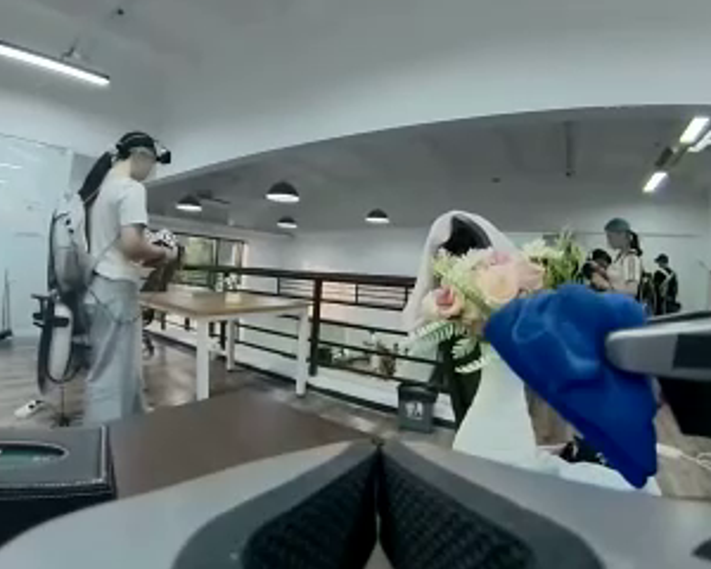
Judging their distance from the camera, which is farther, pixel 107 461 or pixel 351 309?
pixel 351 309

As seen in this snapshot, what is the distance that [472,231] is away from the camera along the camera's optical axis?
665 mm

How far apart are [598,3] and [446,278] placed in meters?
2.804

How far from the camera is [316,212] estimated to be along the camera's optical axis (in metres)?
5.485

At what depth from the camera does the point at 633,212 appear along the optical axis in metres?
4.216

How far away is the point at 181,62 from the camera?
3.878 m

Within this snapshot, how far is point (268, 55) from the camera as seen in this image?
10.803 ft

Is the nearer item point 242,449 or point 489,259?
point 489,259

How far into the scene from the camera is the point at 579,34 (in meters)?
1.827

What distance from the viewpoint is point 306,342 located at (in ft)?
9.541

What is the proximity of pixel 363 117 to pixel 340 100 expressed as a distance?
323 mm

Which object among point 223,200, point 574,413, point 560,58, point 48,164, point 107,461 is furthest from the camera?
point 223,200

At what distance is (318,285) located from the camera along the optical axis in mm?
3055

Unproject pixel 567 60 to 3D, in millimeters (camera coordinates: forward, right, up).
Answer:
(1893, 1403, 1482)

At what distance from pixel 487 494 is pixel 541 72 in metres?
2.716

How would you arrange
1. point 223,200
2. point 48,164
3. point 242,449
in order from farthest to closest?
point 223,200
point 48,164
point 242,449

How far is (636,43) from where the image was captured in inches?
64.33

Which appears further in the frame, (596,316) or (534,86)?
(534,86)

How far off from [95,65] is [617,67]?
5.460 m

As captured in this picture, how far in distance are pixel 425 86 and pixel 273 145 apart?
1.607 m

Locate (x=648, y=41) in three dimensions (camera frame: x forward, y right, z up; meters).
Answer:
(1.588, 1.872, 1.546)

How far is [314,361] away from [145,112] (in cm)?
417.5

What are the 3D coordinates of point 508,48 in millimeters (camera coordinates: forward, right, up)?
(2101, 1074, 1666)
